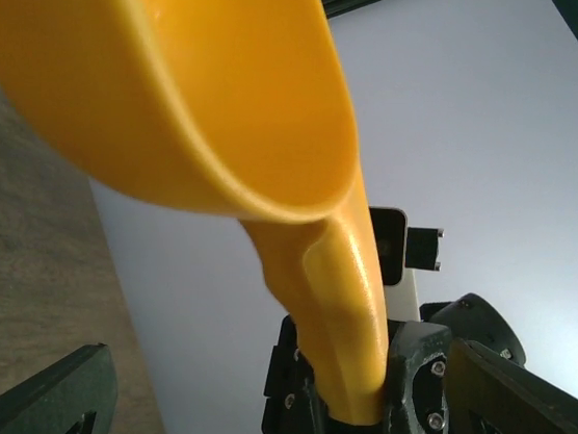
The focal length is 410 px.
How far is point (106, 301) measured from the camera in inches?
22.02

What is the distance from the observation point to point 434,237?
0.218 meters

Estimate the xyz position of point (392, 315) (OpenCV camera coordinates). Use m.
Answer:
(0.055, 0.053, 0.220)

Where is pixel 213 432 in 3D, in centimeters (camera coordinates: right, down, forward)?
(-12.0, 34.1, 63.6)

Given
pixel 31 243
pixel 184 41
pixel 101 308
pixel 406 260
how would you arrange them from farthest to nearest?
pixel 101 308 > pixel 31 243 > pixel 406 260 > pixel 184 41

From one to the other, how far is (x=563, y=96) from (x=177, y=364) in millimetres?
841

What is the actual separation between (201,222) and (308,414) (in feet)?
1.857

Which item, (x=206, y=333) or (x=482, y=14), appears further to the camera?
(x=482, y=14)

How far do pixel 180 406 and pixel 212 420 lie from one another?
57 millimetres

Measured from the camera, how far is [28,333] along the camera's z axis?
369mm

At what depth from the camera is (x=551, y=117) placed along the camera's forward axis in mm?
754

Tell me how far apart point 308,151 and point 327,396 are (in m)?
0.087

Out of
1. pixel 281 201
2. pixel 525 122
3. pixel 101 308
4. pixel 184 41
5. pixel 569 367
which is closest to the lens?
pixel 281 201

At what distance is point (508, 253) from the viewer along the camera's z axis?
2.291 ft

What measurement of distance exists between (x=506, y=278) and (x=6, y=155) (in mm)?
747

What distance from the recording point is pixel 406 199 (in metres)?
0.717

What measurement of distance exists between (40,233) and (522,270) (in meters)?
0.722

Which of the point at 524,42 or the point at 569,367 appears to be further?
the point at 524,42

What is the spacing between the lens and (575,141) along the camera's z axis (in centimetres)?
74.3

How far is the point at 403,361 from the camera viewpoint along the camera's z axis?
0.414 feet

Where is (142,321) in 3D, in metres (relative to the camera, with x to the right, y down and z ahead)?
(-0.243, 0.172, 0.666)

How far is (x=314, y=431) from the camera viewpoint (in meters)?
0.167

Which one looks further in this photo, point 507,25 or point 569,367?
point 507,25
